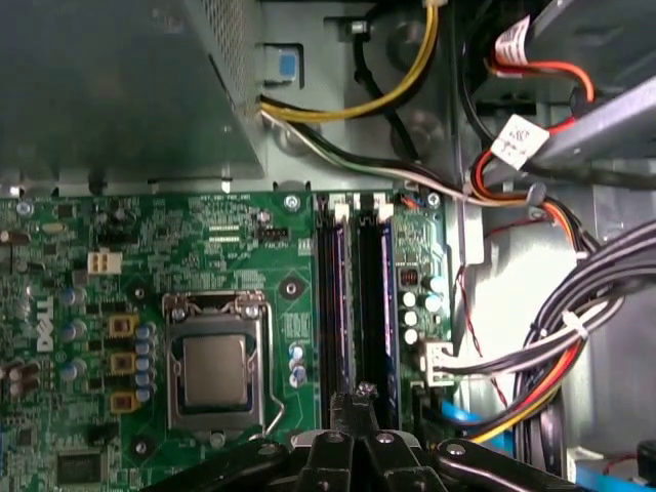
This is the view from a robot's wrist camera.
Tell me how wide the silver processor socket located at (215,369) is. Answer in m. 0.030 metres
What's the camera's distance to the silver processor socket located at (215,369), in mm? 195 millimetres
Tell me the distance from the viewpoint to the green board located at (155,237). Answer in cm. 20.3 centimetres
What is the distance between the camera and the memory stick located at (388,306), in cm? 18.9 centimetres
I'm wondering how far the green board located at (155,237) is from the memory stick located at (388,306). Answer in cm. 12.0 centimetres
